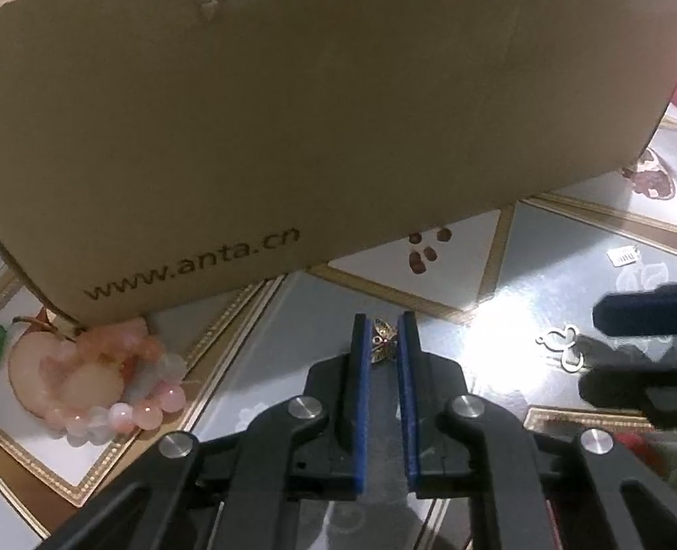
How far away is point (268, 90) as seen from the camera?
0.087 m

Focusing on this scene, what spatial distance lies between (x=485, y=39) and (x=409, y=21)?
0.026 meters

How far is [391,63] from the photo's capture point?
9.2 cm

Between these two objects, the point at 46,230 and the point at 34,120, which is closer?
the point at 34,120

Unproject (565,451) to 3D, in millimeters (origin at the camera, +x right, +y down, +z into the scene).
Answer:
(44, 37, 68)

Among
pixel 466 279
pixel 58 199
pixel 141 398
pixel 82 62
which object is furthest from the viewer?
pixel 466 279

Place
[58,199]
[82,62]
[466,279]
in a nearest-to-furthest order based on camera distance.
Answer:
[82,62] < [58,199] < [466,279]

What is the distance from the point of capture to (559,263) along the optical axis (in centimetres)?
15.1

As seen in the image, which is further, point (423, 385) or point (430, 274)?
point (430, 274)

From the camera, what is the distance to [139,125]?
0.082 m

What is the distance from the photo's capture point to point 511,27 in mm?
91

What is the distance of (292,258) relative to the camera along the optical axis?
0.144 m

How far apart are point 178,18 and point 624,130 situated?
19.3 cm

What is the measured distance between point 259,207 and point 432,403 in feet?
0.237

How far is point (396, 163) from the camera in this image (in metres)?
0.123

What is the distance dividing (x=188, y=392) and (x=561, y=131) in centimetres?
16.7

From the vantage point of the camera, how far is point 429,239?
159 millimetres

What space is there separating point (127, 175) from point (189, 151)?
1.8cm

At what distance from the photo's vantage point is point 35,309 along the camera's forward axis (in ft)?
0.462

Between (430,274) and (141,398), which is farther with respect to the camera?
(430,274)

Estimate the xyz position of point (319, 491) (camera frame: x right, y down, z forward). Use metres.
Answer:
(-0.004, 0.042, 0.072)

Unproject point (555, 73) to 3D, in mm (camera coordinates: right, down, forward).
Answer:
(72, -66, 111)

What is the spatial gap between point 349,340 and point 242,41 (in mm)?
95
